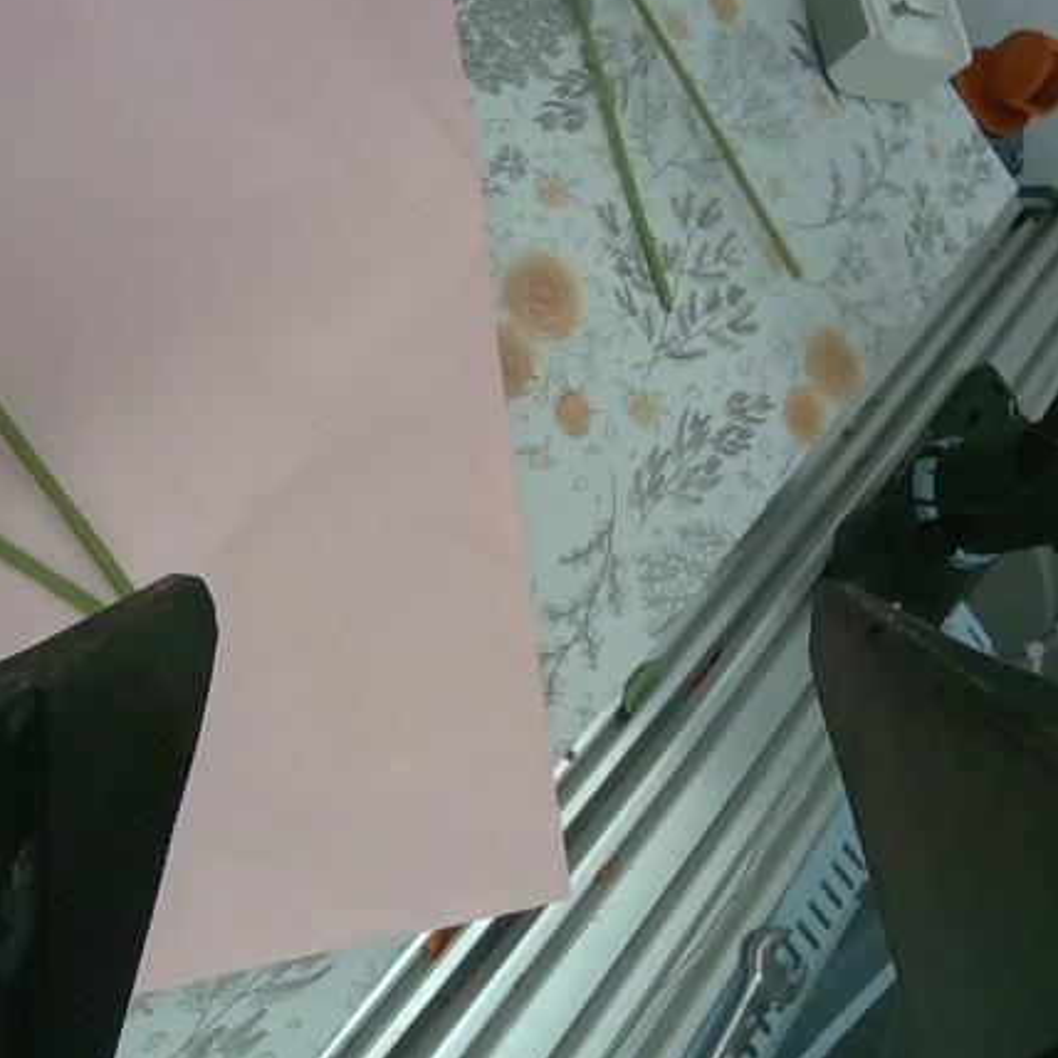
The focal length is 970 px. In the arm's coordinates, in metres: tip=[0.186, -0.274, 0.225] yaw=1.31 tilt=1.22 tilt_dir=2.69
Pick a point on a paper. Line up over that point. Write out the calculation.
Paper: at (149, 127)
Spot straight below the gripper: (214, 694)
Gap right in the image ≈ -0.046 m
Gap up in the image ≈ 0.204 m
Image right, in the arm's axes = (cos(yaw), sin(yaw)) = (cos(1.31), sin(1.31)) = (0.258, 0.966)
Image up, in the arm's axes = (-sin(yaw), cos(yaw)) = (-0.966, 0.258)
Move = gap right × image right + gap up × image up = -0.046 × (0.258, 0.966) + 0.204 × (-0.966, 0.258) = (-0.209, 0.008) m
New position = tip + move = (0.186, -0.274) + (-0.209, 0.008) = (-0.023, -0.266) m
Distance to move = √((-0.209)² + 0.008²) = 0.209 m
Lined up already (within 0.02 m)? 0.209 ≥ 0.02, so no
